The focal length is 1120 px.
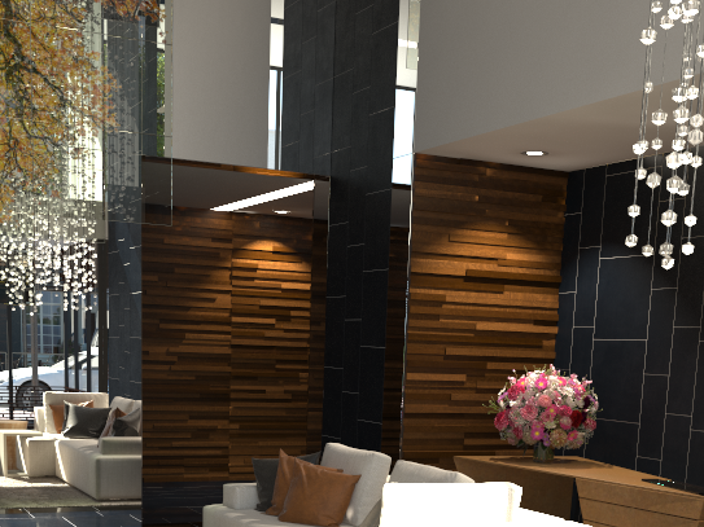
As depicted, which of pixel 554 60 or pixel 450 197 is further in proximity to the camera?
pixel 450 197

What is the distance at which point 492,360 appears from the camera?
8399mm

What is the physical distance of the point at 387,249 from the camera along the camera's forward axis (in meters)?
8.44

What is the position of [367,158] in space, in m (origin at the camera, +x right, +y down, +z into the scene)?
(0.12, -0.74, 8.83)

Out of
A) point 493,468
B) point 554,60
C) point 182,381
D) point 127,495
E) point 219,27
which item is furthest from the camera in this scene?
point 182,381

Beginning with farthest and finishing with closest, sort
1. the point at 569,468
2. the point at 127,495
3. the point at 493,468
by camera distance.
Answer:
the point at 127,495 > the point at 493,468 > the point at 569,468

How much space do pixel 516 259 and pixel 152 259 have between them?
455 cm

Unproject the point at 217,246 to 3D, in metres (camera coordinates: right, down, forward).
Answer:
(-1.39, -0.15, 12.03)

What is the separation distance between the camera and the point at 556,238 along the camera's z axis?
8.68 meters

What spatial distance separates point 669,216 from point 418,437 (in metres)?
4.71

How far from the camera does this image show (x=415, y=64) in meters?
8.25

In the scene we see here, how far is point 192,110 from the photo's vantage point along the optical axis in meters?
8.93

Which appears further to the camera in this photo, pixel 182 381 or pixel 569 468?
pixel 182 381

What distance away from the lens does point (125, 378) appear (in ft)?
28.1

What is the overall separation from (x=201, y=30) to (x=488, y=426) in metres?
3.60

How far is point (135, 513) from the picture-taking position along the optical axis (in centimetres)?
854

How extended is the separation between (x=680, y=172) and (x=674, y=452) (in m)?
1.80

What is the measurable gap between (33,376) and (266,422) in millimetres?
4227

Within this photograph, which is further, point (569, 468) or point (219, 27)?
point (219, 27)

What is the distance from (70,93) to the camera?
762 cm

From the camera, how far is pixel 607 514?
21.6 ft

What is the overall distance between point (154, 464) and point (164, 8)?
17.1ft

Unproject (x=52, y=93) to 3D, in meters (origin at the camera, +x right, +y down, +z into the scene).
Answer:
(-1.88, -1.02, 7.57)
